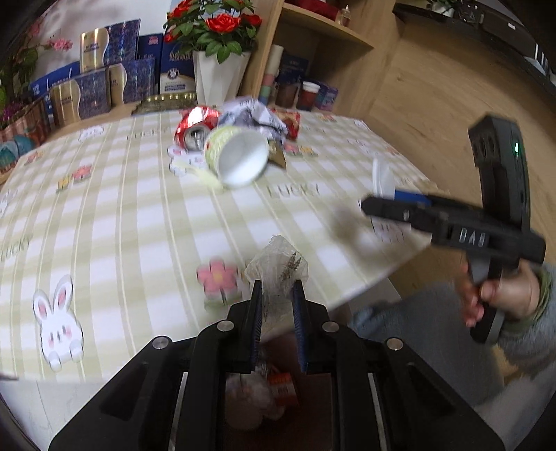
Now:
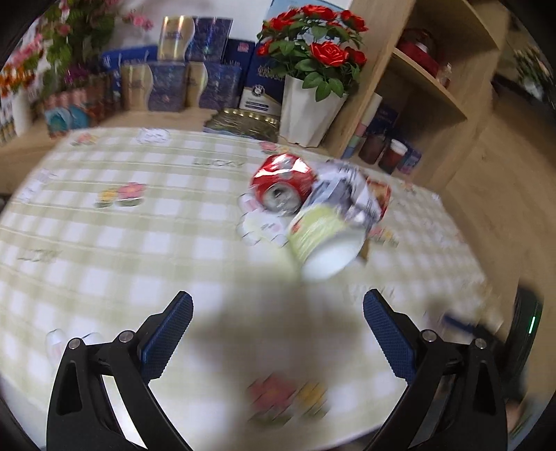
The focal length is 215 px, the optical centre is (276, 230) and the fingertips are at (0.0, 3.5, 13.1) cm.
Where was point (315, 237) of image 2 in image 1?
[219, 146]
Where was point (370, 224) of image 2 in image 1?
[279, 137]
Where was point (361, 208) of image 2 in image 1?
[266, 125]
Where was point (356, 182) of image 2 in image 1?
[254, 106]
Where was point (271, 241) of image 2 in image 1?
[198, 169]
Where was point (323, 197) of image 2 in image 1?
[228, 123]
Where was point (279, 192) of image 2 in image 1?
[195, 133]
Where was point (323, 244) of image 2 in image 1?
[227, 149]
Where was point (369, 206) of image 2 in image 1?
[273, 122]
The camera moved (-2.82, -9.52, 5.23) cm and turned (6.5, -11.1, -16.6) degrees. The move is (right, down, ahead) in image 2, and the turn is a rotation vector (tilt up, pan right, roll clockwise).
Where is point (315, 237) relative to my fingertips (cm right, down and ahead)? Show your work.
Same point in image 1: (219, 146)
Lens distortion: too large to triangulate
Depth ~ 21.7 cm
Right of the camera = (x - centre x) * depth / focal length = (315 - 276) * 21.7 / 215 = 3.9 cm
Down from the camera = (y - centre y) * depth / focal length = (237 - 230) * 21.7 / 215 = 0.7 cm
Offset = (right, down, depth) - fingertips = (3.9, 0.7, 21.7) - (0.0, 3.5, 13.1) = (3.9, -2.8, 8.6) cm
Is that point where the fingertips would close? no
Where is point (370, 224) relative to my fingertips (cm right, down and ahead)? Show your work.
Same point in image 1: (279, 137)
Lens distortion: too large to triangulate
Depth ~ 30.1 cm
Right of the camera ~ 14.2 cm
Down from the camera ~ -1.0 cm
Offset = (right, down, depth) - fingertips = (14.2, -1.0, 30.1) - (0.0, 3.5, 13.1) = (14.2, -4.5, 17.0) cm
Is that point where the fingertips would close? no
